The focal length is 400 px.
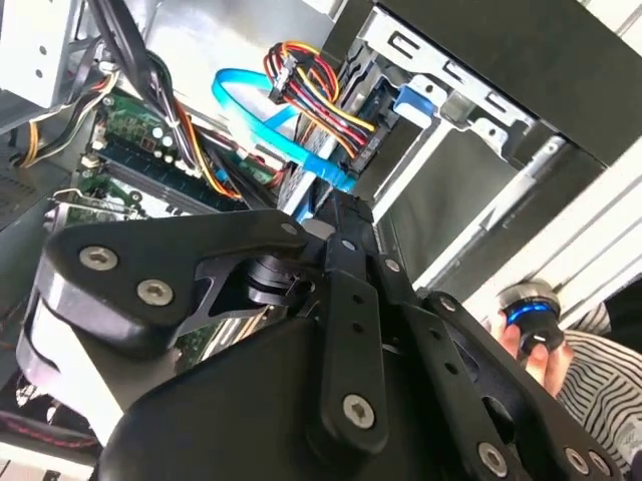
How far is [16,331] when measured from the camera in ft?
1.186

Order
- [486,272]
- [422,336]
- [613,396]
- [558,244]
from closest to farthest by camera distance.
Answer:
[422,336] < [486,272] < [558,244] < [613,396]

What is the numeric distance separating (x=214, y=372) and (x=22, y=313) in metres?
0.408

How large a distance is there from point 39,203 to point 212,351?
187 millimetres

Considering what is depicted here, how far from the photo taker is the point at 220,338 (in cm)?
35.4

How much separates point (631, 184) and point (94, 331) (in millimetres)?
449

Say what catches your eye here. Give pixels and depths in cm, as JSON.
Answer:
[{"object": "slatted desk", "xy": [612, 231], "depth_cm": 39.4}]

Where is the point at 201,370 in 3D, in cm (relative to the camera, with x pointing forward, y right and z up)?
(6.6, -2.0, -2.2)

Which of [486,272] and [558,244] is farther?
[558,244]

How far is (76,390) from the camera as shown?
0.069 m

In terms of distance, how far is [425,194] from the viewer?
300 millimetres

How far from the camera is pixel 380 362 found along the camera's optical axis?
0.076 meters

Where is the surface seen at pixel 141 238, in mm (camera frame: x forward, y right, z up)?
(81, -36, 0)

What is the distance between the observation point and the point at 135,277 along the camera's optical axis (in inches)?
2.84

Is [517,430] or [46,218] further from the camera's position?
[46,218]

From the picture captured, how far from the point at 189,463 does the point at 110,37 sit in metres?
0.220

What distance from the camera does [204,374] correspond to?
0.212 ft

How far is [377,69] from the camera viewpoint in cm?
18.3
